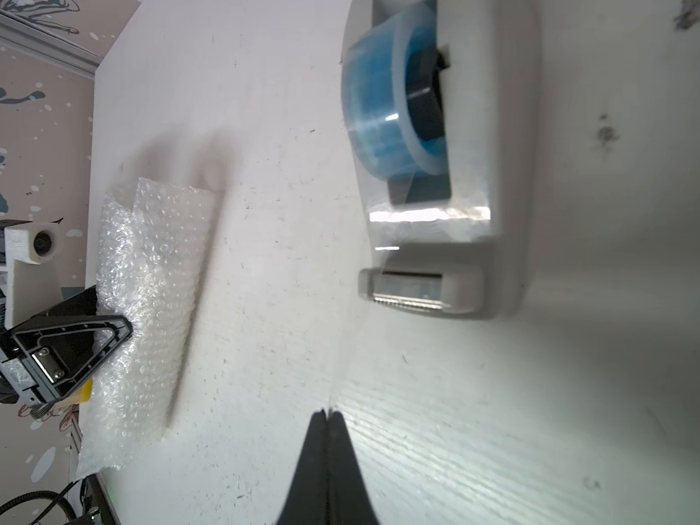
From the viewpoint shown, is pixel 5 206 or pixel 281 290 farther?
pixel 5 206

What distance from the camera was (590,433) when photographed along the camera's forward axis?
0.343ft

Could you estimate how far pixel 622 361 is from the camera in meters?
0.10

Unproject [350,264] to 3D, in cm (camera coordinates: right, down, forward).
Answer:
(-0.1, 0.1, 16.4)

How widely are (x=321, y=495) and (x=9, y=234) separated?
325 millimetres

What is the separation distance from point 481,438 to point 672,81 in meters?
0.13

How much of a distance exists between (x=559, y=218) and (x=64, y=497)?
2.459 feet

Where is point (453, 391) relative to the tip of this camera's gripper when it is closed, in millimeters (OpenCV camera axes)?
(51, 2, 35)

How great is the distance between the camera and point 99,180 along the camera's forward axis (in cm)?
52.1

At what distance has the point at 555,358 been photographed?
11.0 cm

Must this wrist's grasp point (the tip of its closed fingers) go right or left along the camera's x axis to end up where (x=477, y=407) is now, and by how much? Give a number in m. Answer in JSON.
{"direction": "right", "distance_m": 0.058}

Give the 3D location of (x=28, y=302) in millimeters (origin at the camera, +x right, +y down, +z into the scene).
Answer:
(-290, 34, 242)

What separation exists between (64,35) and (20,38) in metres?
0.07

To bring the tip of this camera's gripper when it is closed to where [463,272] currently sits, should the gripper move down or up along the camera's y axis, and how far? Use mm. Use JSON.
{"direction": "up", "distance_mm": 47}

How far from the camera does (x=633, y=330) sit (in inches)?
3.89

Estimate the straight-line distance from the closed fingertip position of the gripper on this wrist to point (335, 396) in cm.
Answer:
7.7

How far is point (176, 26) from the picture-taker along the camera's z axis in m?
0.32

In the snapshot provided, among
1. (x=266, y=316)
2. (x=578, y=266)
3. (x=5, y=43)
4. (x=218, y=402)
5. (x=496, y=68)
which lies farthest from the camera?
(x=5, y=43)

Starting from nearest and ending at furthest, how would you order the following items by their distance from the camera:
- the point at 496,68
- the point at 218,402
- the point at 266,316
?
the point at 496,68
the point at 266,316
the point at 218,402

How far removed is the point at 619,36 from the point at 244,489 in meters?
0.31

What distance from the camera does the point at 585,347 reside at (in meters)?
0.11

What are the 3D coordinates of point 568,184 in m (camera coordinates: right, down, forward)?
(0.075, -0.025, 0.108)

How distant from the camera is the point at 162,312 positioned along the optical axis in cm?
23.7

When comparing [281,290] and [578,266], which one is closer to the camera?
[578,266]

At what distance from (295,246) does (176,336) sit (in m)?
0.16

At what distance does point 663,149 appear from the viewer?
0.10 m

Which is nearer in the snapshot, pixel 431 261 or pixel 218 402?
pixel 431 261
